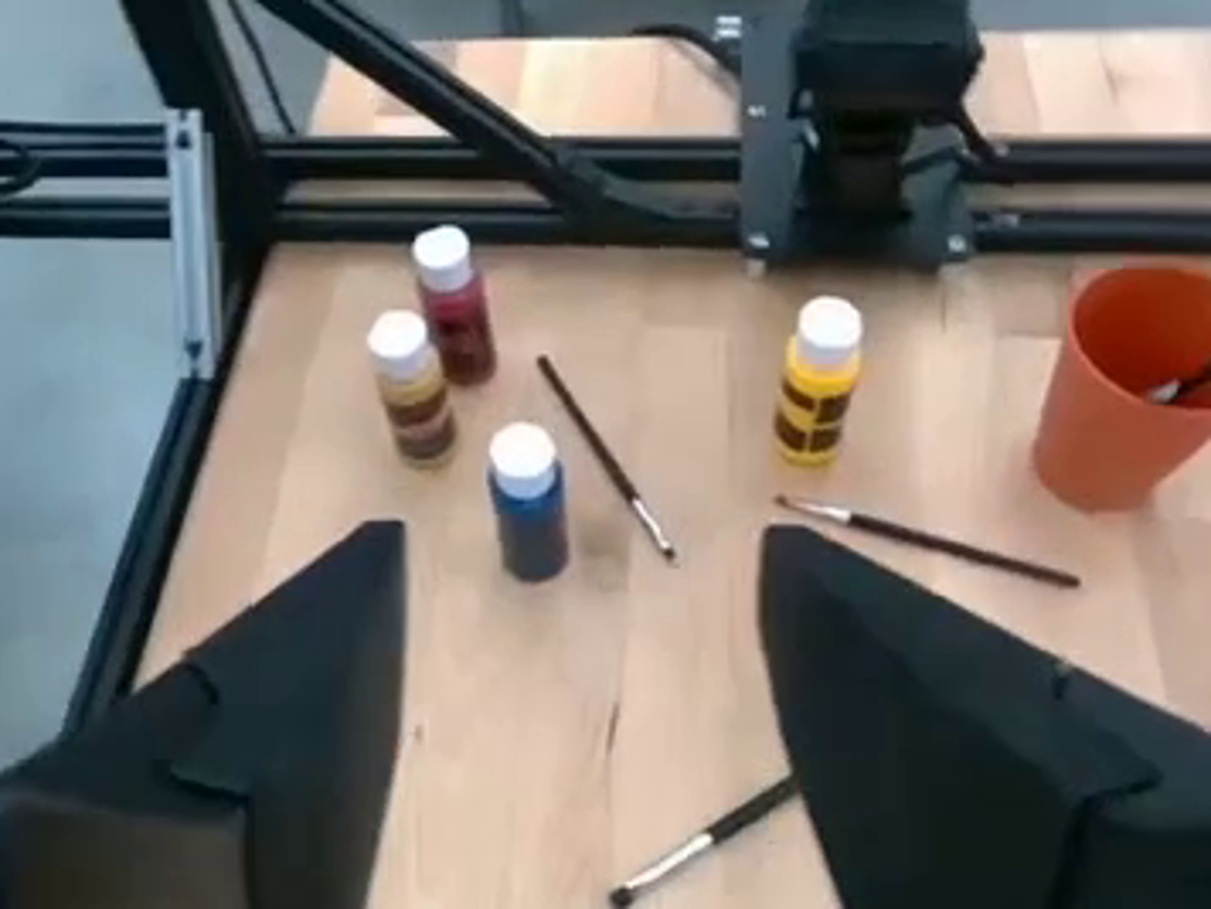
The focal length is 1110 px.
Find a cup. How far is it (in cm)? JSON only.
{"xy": [1165, 318], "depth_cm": 48.8}
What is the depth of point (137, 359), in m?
1.753
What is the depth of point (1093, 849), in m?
0.058
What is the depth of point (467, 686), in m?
0.519
